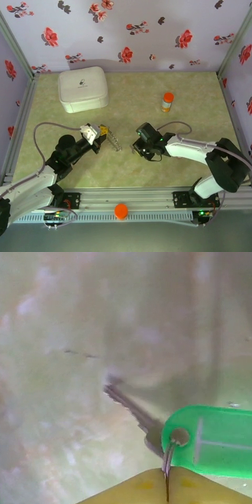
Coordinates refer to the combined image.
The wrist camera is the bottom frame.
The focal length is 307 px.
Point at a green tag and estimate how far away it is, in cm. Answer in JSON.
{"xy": [238, 442], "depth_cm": 10.4}
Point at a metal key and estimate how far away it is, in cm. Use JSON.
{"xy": [132, 406], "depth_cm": 13.7}
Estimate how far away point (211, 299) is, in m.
0.097
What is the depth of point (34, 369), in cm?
16.3
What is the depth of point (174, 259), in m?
0.097
